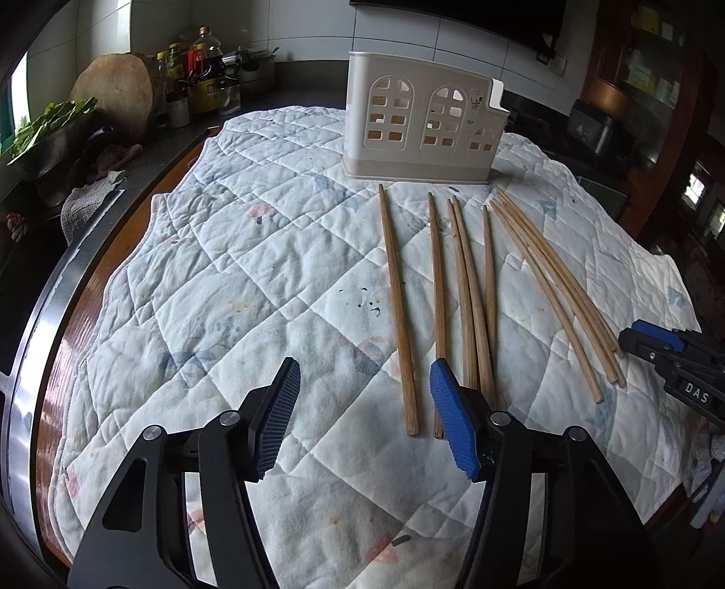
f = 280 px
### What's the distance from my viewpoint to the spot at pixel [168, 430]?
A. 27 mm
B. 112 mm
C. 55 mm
B

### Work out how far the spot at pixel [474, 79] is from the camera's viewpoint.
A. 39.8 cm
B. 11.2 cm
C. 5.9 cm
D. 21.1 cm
D

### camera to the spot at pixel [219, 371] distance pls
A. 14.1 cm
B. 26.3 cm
A

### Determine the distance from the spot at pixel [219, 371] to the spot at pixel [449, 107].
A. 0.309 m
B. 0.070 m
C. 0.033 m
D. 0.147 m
A

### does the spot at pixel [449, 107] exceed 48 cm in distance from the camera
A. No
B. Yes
A

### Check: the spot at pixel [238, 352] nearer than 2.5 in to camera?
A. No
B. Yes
A

